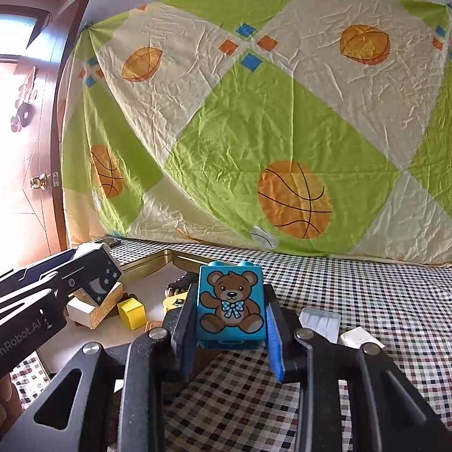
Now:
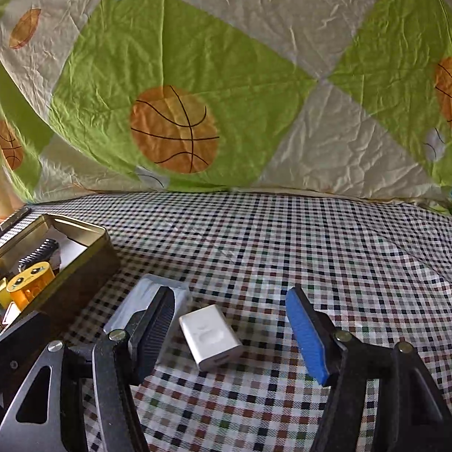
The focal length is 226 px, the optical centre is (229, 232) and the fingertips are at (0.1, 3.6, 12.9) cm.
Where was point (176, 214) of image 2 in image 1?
[293, 271]
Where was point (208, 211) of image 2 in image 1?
[319, 270]
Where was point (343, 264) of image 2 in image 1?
[421, 306]
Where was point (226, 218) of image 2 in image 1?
[334, 276]
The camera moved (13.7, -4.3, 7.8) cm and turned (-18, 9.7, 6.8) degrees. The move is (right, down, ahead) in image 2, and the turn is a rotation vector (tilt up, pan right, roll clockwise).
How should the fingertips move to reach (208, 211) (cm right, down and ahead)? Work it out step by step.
In image 1: (319, 270)
Lens distortion: too large to triangulate
Depth: about 36.5 cm
Right of the camera = (x - centre x) * depth / focal length = (208 - 229) * 36.5 / 226 = -3.4 cm
Down from the camera = (y - centre y) * depth / focal length = (211 - 232) * 36.5 / 226 = -3.4 cm
From the fingertips = (right, down, depth) - fingertips = (-3.4, -3.4, 36.5) - (0.1, 3.6, 12.9) = (-3.5, -7.0, 23.6) cm
Is that point where the fingertips would close? no
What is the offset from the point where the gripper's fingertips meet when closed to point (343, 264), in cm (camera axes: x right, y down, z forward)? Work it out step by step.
In image 1: (421, 306)
Lens distortion: too large to triangulate
Depth: about 24.4 cm
Right of the camera: about 13.7 cm
Down from the camera: about 3.9 cm
From the fingertips = (right, down, depth) - fingertips = (13.7, 3.9, 24.4) - (0.1, 3.6, 12.9) = (13.6, 0.3, 11.5) cm
Is that point where the fingertips would close? no
